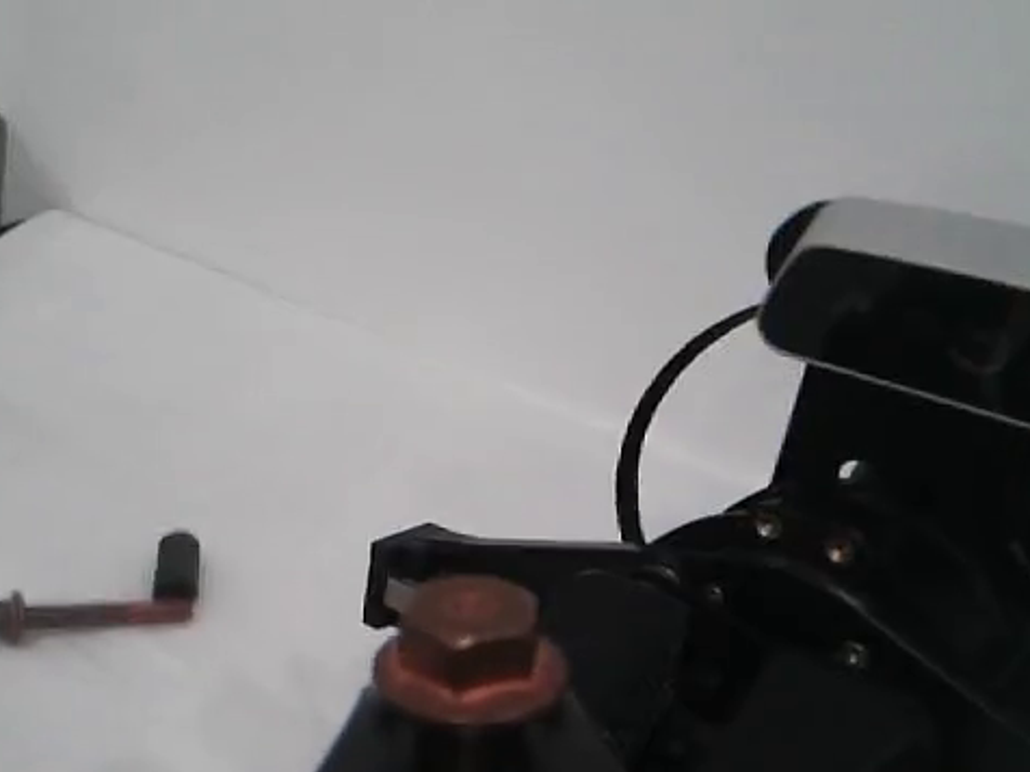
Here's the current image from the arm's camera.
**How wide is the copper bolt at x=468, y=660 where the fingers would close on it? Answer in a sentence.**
Measured across, the copper bolt at x=468, y=660 comes to 1.9 centimetres.

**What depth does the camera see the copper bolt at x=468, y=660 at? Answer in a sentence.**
The distance between the camera and the copper bolt at x=468, y=660 comes out to 10.7 centimetres.

